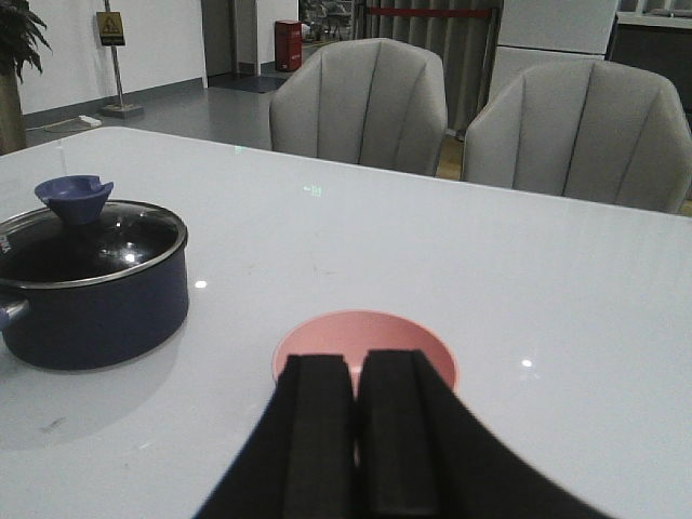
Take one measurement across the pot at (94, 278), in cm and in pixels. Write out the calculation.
Actual size ≈ 16.9 cm
Edge pixels: (94, 176), (94, 367)
Size in the image = 367 - 176 = 191 px
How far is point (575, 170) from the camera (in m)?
1.25
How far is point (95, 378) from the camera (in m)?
0.45
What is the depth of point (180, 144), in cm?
104.7
